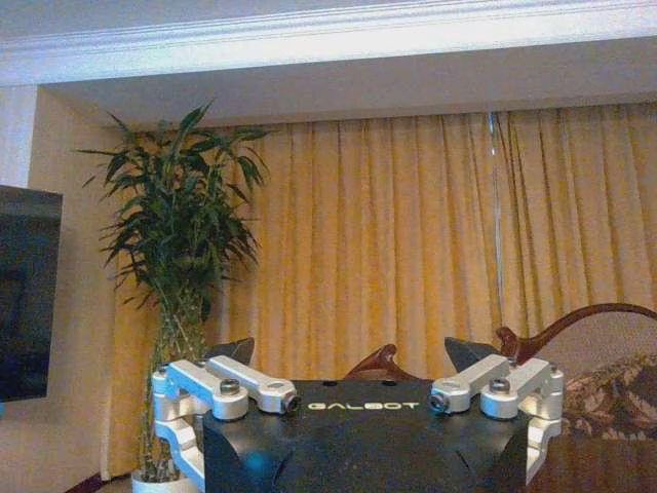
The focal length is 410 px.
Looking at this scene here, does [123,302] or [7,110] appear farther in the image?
[123,302]

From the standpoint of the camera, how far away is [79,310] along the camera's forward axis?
2384mm

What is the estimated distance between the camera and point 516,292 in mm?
2441

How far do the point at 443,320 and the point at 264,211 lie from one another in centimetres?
135.6

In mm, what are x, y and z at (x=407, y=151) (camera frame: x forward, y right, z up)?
(2665, 508, 661)

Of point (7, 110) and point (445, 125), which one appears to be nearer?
point (7, 110)

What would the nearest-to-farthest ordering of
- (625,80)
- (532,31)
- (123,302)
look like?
1. (532,31)
2. (625,80)
3. (123,302)

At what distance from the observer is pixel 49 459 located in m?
2.141

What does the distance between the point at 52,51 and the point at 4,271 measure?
1.212m

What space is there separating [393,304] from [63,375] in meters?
1.945

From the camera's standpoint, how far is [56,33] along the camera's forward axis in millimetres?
2085

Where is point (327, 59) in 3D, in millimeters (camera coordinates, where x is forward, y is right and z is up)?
(1960, -10, 939)

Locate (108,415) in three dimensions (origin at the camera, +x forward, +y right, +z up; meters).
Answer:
(2.556, -1.416, -1.046)

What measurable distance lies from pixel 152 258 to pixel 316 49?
4.218 feet

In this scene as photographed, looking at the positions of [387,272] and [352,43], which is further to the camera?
[387,272]

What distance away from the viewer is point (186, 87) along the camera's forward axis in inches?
86.62

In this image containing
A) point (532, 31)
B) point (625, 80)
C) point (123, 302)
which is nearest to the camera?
point (532, 31)

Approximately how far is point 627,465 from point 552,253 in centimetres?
208.0

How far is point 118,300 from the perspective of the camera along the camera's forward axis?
2.685 m

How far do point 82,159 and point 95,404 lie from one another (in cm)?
150.7

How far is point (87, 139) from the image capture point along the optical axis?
248.2 cm

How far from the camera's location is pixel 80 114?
7.925ft

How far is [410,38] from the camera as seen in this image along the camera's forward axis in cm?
192.4
